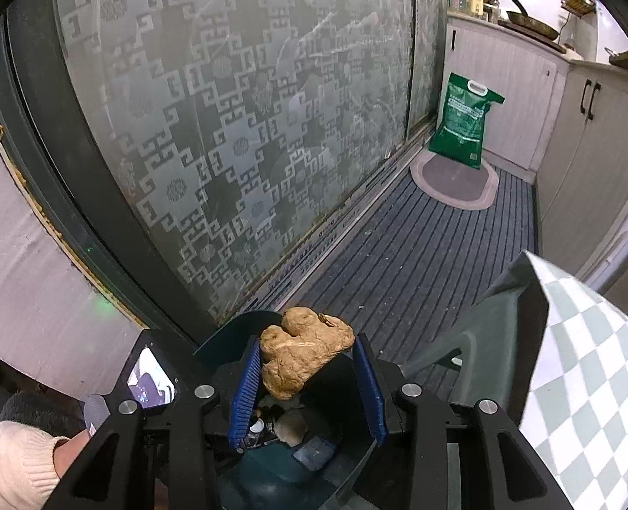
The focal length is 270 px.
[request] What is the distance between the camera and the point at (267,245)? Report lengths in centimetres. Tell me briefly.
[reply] The depth is 49.3 centimetres.
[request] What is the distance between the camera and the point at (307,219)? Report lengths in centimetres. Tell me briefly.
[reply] The depth is 57.4 centimetres.
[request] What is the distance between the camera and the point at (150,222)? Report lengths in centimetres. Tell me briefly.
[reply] The depth is 26.7 centimetres.
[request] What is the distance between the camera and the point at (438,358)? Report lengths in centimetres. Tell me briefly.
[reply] The depth is 25.5 centimetres.
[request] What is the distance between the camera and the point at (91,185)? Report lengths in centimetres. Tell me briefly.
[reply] The depth is 17.9 centimetres.
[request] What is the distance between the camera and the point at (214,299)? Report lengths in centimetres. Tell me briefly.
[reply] The depth is 42.4 centimetres.
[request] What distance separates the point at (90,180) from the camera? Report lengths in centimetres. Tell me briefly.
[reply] Around 17.7 centimetres.
